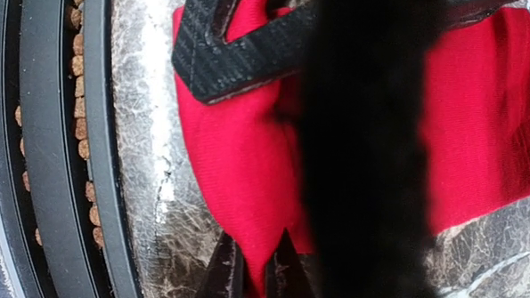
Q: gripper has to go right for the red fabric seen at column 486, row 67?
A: yes
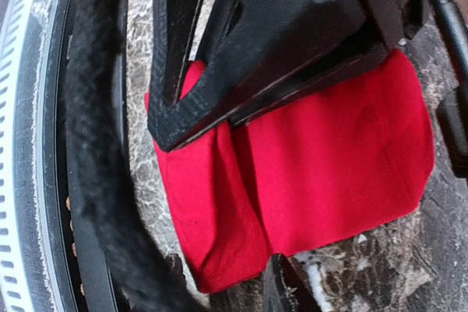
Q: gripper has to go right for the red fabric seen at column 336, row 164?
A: yes
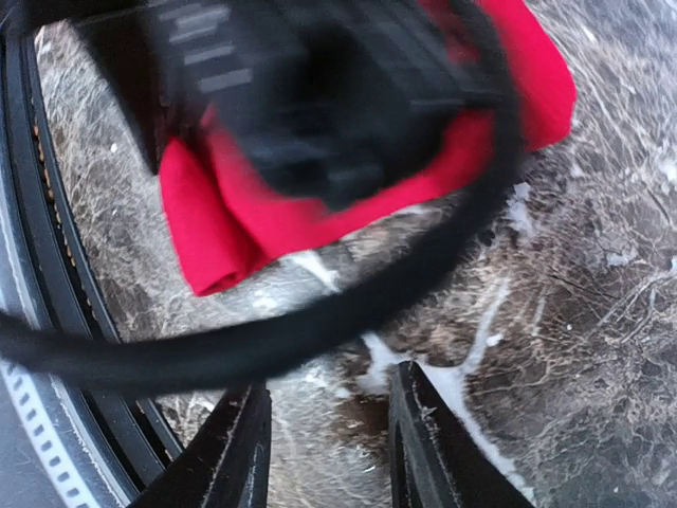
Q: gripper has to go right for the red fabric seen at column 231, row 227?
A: no
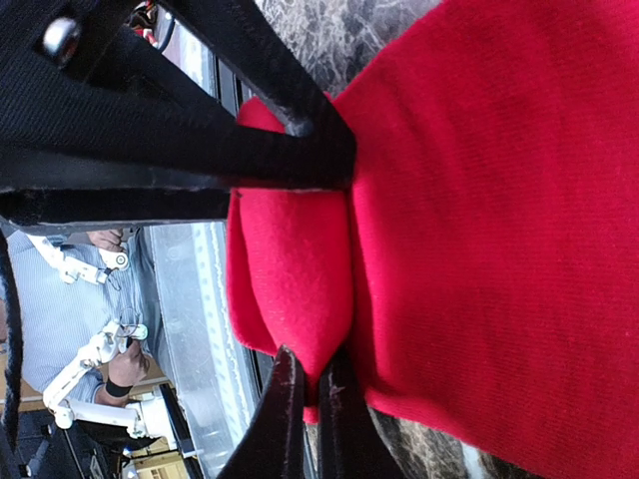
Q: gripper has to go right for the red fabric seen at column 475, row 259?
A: yes
